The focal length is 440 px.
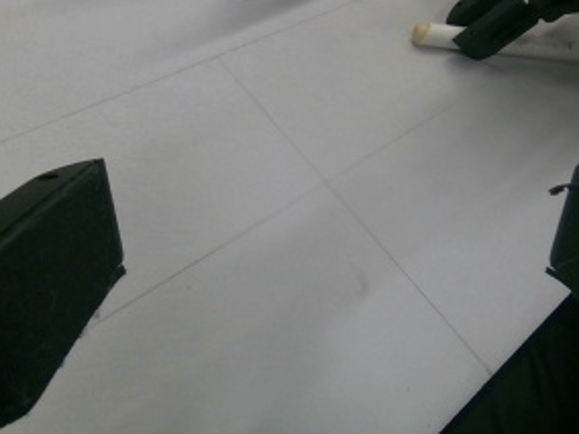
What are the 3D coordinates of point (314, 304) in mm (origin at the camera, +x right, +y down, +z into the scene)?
(10, 35, 179)

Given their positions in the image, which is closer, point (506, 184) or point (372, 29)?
point (506, 184)

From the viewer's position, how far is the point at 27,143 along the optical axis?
0.19 meters

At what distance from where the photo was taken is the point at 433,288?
19.0 centimetres

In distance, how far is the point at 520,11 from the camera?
232 millimetres

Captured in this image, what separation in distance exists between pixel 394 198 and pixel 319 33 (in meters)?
0.11

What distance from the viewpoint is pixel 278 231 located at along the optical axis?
0.19m

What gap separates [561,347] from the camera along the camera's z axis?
0.22 metres

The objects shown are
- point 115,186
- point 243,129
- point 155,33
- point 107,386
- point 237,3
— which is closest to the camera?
point 107,386

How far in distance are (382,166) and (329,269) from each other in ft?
0.21

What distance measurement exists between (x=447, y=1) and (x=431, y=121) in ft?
0.35

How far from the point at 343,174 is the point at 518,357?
0.11 m

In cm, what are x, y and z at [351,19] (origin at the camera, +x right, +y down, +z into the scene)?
(3.8, -11.9, 26.4)

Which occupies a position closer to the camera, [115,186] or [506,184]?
[115,186]

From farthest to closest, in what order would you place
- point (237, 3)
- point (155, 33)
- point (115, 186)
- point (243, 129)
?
point (237, 3) → point (155, 33) → point (243, 129) → point (115, 186)

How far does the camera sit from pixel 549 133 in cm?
24.5

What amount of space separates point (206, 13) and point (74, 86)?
85 mm

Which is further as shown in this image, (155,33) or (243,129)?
(155,33)

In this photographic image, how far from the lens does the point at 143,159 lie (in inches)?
7.80

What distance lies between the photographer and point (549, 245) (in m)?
0.21

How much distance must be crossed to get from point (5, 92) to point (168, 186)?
8.9 centimetres

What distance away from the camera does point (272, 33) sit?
0.814ft

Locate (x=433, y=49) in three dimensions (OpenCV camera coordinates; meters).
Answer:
(0.087, -0.101, 0.262)
